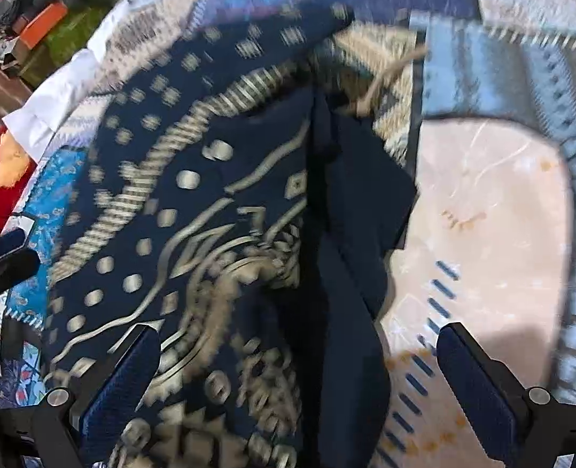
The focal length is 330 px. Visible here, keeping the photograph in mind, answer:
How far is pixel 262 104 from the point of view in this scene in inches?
6.76

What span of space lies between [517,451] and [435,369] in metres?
0.091

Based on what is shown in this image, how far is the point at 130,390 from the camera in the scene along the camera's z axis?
7.9 cm

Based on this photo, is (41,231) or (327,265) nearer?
(327,265)

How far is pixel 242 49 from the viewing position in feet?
0.572

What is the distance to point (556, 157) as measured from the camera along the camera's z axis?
134 millimetres

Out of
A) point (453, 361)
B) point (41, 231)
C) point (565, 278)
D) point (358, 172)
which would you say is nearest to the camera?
point (453, 361)

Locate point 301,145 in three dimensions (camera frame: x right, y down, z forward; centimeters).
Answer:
(0.7, -4.5, 16.4)

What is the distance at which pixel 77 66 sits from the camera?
53.8 centimetres

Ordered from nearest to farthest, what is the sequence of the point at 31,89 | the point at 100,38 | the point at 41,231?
the point at 41,231 → the point at 100,38 → the point at 31,89

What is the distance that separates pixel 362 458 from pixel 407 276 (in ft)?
0.313

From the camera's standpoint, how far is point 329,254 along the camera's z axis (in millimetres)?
167

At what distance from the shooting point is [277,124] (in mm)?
163

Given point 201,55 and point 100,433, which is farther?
point 201,55

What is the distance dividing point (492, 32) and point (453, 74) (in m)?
0.094

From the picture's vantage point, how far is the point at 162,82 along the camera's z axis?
178 millimetres

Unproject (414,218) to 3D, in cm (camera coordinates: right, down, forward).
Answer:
(6.8, -0.8, 16.6)

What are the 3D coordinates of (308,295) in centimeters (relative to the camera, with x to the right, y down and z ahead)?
(1.0, 3.1, 16.2)

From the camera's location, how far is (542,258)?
0.414ft

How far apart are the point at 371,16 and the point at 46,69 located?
5.294ft

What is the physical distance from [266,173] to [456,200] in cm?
10.2

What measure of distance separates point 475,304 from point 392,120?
124 millimetres

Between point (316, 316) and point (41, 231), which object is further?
point (41, 231)
